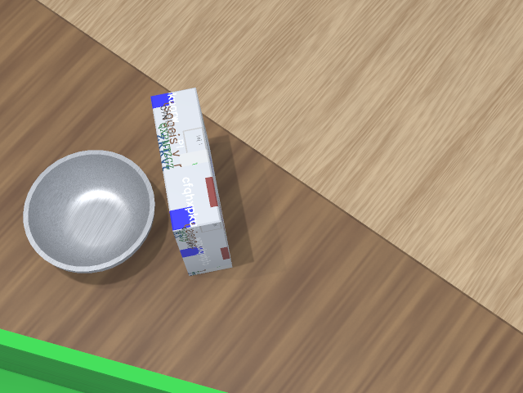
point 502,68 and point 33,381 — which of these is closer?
point 33,381

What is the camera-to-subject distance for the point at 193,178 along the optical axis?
557 mm

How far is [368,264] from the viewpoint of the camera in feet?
1.985

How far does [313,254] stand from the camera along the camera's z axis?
2.001 ft

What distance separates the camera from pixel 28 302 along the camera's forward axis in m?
0.608

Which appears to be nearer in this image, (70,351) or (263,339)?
(70,351)

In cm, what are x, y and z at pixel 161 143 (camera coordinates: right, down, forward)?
(-5.7, -3.0, 56.7)

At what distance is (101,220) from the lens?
624mm

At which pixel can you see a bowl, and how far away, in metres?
[89,211], 0.627 metres

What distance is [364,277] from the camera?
601mm

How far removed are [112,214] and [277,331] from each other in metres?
0.128

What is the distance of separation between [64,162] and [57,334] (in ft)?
0.346

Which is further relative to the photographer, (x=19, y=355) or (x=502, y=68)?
(x=502, y=68)

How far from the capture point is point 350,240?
612 millimetres

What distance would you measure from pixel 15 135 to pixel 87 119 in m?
0.048

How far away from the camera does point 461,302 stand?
591 mm

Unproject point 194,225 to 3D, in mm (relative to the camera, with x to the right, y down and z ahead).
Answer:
(-37, 16, 544)

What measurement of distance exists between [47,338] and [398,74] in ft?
2.937
